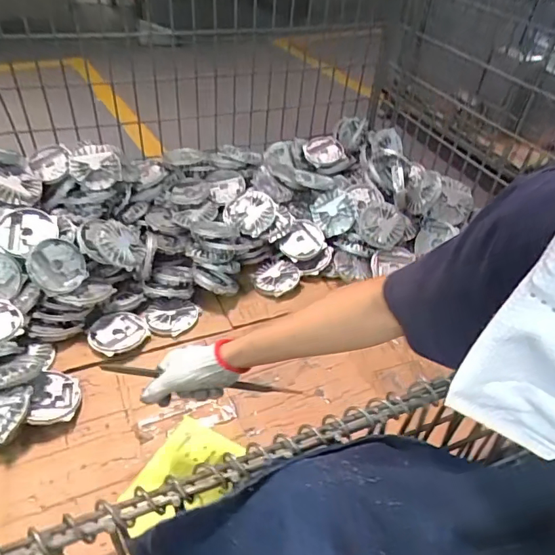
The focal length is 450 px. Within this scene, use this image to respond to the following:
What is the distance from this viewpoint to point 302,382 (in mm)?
864

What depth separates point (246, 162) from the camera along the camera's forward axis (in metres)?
1.20

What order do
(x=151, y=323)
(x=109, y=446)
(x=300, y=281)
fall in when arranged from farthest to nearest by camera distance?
(x=300, y=281), (x=151, y=323), (x=109, y=446)

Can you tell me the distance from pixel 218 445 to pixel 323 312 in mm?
363

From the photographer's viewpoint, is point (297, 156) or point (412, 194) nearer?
point (412, 194)

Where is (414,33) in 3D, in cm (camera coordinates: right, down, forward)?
(40.2, -71.4, 132.9)

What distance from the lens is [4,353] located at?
77.1 cm

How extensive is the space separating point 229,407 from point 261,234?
414 millimetres

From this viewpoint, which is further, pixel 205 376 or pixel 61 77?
pixel 61 77

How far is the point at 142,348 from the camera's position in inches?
35.22

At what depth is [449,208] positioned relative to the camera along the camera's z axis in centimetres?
106.0

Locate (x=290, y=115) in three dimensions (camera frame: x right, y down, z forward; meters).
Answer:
(0.035, -0.443, 1.242)

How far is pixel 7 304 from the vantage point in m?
0.86

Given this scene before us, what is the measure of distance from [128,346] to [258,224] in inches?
15.44

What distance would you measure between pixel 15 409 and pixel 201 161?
2.329 feet

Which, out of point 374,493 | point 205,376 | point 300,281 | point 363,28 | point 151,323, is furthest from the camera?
point 363,28

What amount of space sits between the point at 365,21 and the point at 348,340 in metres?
0.98

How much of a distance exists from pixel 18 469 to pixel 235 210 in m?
0.67

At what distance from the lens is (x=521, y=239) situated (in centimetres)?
31.1

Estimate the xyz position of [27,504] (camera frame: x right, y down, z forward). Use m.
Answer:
(-0.372, 0.338, 0.677)

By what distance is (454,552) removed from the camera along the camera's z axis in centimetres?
35.7

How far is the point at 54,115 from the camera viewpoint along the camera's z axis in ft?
3.59

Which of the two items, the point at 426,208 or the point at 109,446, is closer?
the point at 109,446
